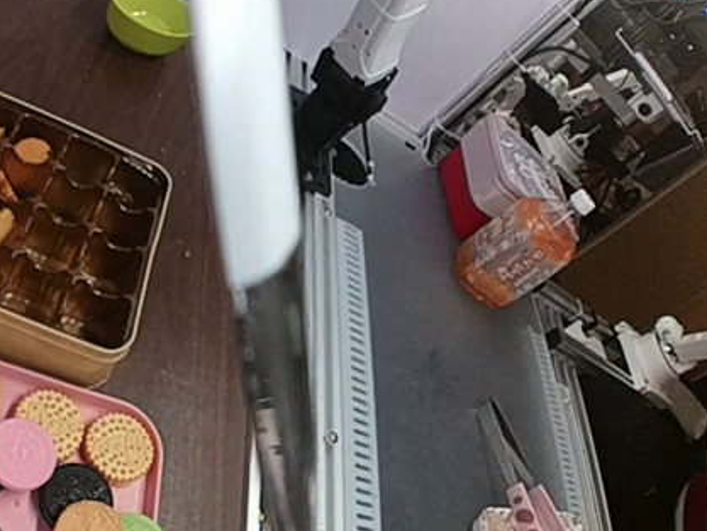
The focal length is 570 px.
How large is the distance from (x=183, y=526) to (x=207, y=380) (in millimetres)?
117

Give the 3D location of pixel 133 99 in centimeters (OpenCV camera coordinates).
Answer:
(-22.5, -17.7, 55.0)

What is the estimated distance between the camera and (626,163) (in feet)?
11.942

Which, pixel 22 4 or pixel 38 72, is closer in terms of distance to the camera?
pixel 38 72

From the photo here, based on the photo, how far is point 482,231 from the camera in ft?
2.473

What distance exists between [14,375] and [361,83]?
1.460ft

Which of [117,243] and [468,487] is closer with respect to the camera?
[117,243]

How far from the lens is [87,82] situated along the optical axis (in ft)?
1.702

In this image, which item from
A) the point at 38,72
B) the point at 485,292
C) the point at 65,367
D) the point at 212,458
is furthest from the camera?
the point at 485,292

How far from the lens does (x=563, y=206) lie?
706mm

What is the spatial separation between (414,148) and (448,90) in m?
0.113

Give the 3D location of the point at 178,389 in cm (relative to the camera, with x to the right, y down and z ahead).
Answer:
(-12.9, 9.1, 40.0)

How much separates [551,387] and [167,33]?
0.686m

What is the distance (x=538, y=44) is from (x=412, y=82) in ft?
0.689

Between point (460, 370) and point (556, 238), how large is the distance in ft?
0.684

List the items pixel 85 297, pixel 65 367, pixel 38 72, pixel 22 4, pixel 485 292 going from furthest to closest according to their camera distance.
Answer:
pixel 485 292 > pixel 22 4 > pixel 38 72 > pixel 85 297 > pixel 65 367

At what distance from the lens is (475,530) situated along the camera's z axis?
1.651 feet

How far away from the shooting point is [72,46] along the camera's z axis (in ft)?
1.753

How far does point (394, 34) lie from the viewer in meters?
0.530

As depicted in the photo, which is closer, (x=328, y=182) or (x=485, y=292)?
(x=328, y=182)

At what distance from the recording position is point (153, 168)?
435mm

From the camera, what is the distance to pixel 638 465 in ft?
2.827

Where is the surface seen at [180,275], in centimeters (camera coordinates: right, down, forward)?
(-14.4, 0.7, 46.1)
